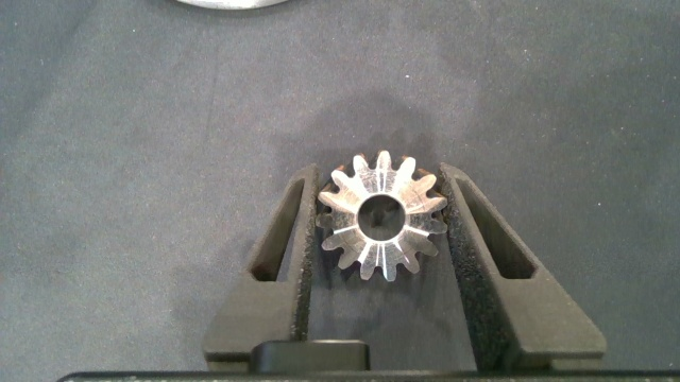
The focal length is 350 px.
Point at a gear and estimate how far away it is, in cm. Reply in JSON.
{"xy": [380, 222], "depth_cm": 12.4}
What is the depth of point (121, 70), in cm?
13.2
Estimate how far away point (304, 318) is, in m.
0.08
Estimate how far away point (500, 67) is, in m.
0.12
